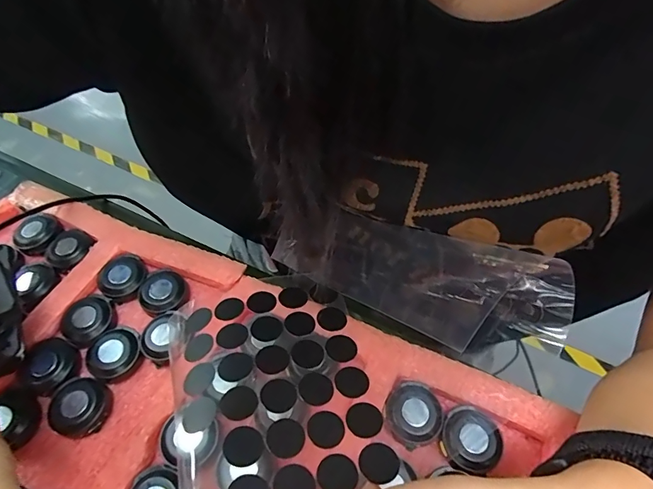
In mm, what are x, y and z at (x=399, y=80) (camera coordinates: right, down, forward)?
(27, -61, 153)

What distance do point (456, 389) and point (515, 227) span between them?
92 mm

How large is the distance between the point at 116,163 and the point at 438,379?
1490 mm

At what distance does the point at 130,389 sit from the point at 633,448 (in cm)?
23.2

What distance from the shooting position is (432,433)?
210mm

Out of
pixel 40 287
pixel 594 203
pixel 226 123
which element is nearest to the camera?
pixel 594 203

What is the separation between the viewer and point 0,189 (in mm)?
344

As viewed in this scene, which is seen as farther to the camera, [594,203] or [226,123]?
[226,123]

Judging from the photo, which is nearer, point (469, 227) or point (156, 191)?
point (469, 227)

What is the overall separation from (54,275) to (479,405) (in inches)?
10.59

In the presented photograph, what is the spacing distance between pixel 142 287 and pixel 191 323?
0.088 metres

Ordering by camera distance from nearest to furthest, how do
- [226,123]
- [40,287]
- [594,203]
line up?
1. [594,203]
2. [226,123]
3. [40,287]

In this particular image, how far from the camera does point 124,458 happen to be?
205 mm

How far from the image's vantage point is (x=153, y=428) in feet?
0.697

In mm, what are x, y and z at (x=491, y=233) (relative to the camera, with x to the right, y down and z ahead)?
(77, -5, 193)

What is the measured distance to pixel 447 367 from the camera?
0.225 meters

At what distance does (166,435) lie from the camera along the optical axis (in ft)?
0.680

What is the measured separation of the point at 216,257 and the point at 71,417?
0.379ft

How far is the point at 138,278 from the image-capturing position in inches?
10.36

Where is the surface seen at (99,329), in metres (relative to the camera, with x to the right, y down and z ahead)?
(-0.135, 0.051, 0.246)

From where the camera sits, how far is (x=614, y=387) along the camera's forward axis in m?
0.198

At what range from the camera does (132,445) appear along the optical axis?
20.8cm

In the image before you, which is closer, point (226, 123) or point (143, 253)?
point (226, 123)
